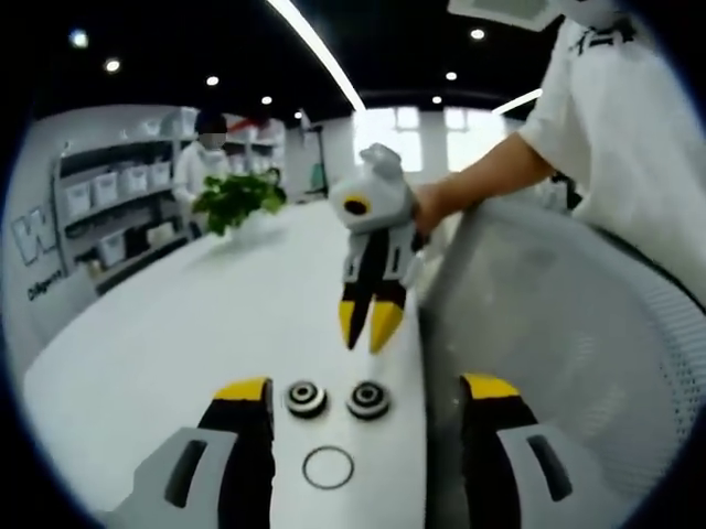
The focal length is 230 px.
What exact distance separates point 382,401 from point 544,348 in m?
0.152

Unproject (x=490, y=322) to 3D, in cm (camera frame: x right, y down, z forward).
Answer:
(13.6, 5.4, 21.4)

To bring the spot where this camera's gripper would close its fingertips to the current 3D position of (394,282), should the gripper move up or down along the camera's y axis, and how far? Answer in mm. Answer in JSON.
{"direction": "up", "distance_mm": 47}

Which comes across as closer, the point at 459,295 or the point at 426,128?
the point at 459,295

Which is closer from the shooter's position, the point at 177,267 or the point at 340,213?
the point at 340,213

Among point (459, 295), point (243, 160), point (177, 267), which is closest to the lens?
point (459, 295)

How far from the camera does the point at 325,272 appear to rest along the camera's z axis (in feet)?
1.724

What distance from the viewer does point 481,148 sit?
13.371 ft

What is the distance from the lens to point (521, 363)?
154mm

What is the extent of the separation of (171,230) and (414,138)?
182.16 inches

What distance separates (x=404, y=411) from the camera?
20.0 centimetres

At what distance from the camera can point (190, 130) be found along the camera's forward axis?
1783 mm

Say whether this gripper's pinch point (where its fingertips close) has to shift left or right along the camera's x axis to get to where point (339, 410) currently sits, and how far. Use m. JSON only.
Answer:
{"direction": "left", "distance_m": 0.025}

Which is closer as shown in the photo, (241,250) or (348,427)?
(348,427)

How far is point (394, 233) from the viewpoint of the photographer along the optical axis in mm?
238

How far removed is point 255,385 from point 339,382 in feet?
0.552

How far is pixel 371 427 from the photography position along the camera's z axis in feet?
0.615

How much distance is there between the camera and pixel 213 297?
0.463m

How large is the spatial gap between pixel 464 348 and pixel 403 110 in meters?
5.273

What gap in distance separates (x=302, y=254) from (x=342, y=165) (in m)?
4.599

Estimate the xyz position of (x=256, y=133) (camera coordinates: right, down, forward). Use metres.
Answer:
(-1.673, -2.209, 3.054)

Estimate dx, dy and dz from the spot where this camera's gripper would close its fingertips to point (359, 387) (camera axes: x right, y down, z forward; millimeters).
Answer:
(-5, 58, 99)

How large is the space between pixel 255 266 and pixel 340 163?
15.346ft

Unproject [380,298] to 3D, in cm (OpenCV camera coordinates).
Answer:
(1.8, 2.5, 21.4)

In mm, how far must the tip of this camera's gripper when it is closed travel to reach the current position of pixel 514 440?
82

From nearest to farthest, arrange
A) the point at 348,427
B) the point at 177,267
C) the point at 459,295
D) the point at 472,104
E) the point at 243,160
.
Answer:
the point at 348,427, the point at 459,295, the point at 177,267, the point at 243,160, the point at 472,104

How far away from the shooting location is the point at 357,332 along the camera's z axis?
9.03 inches
